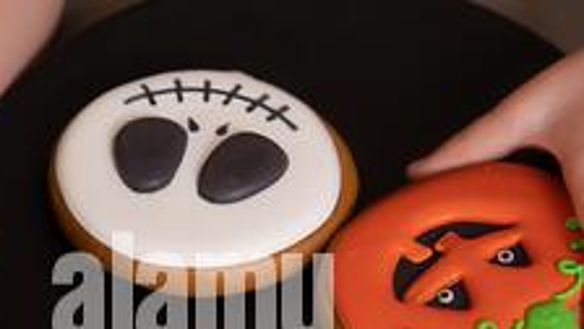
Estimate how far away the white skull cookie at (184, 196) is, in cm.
59.2
